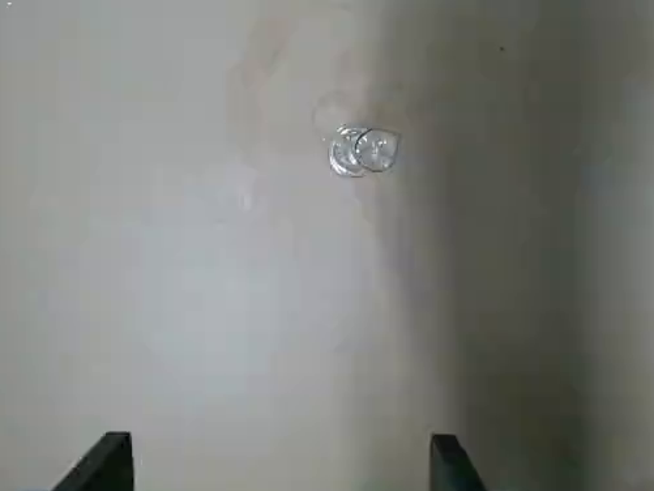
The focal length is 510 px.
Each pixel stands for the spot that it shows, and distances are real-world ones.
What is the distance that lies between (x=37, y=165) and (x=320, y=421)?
18.56 inches

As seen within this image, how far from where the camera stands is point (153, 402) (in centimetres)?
64.8

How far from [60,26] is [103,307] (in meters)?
0.327

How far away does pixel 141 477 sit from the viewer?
2.193ft

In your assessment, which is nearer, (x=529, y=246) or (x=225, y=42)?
(x=225, y=42)

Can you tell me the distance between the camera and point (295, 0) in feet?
1.849

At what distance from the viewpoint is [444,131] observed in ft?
1.937

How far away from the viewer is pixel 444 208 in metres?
0.607

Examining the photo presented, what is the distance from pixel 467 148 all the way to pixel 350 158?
0.444ft

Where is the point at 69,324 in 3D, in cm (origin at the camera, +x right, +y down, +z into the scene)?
(-32.7, 10.1, 62.8)

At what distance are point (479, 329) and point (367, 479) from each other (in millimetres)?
256

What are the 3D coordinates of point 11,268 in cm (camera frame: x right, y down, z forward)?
(-39.2, 2.8, 61.3)

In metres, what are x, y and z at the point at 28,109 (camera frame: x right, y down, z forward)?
(-0.345, -0.157, 0.580)

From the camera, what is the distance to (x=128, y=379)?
642 millimetres

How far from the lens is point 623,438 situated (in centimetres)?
66.5

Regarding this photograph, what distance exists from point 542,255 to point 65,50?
1.974 ft

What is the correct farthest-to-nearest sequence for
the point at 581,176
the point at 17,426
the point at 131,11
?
the point at 17,426, the point at 581,176, the point at 131,11

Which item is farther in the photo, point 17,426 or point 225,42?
point 17,426

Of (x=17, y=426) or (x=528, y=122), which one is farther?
(x=17, y=426)

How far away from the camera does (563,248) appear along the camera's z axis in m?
0.617

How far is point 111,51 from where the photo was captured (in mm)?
571

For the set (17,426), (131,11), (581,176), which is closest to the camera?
(131,11)

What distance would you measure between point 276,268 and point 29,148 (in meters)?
0.322
